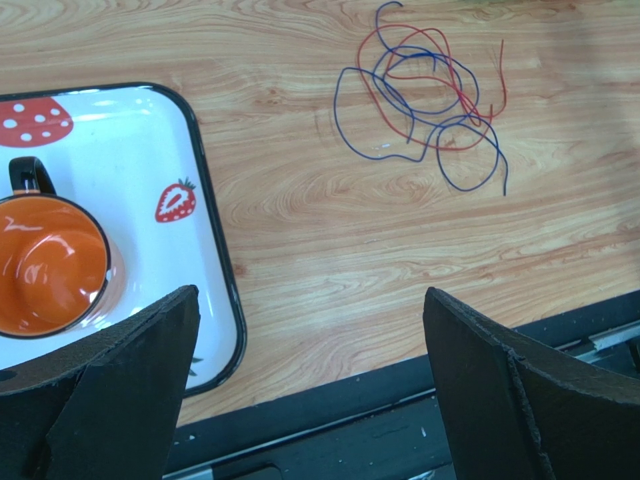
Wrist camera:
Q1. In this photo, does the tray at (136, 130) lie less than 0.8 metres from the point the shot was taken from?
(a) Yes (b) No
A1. (a)

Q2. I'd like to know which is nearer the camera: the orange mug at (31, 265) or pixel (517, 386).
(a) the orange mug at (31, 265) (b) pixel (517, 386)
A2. (b)

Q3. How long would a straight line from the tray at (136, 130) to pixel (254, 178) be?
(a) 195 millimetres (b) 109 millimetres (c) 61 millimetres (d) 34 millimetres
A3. (b)

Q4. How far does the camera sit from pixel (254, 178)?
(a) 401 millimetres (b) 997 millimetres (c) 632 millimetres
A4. (a)

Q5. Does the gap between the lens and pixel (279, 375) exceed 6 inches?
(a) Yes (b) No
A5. (a)

